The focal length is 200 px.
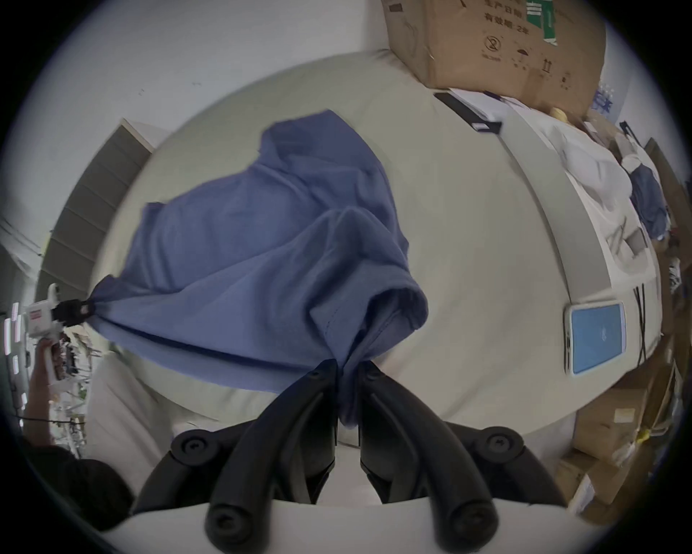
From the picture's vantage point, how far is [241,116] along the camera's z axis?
0.40 m

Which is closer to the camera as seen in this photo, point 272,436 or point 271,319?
point 272,436

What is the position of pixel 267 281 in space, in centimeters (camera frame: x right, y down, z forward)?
(-7.8, 0.4, 19.3)

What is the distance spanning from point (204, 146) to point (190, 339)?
50.6 centimetres

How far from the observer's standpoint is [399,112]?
266 mm

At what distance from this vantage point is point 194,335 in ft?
0.63

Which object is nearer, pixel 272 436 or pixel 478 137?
pixel 272 436

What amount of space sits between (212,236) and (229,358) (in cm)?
16.3

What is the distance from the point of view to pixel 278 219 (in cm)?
22.7

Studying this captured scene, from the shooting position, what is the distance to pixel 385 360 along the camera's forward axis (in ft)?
0.54

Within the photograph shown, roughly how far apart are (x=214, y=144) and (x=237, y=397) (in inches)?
21.16

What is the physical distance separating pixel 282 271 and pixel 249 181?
166mm

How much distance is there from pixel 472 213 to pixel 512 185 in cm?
9.1

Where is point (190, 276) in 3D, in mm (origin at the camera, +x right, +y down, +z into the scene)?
(-210, -1, 226)

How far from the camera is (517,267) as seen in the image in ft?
0.52

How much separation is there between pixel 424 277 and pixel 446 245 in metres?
0.04

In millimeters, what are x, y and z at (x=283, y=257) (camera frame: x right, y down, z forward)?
(-62, -20, 199)

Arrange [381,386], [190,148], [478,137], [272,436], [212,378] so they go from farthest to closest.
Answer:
[190,148] > [478,137] > [212,378] > [381,386] > [272,436]

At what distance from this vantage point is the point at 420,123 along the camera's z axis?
0.25 meters

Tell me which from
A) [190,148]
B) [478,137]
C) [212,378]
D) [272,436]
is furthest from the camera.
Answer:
[190,148]

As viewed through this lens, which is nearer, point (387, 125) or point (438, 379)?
point (438, 379)

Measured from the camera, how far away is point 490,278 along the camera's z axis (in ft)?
0.54

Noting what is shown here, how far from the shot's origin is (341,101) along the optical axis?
0.31 metres
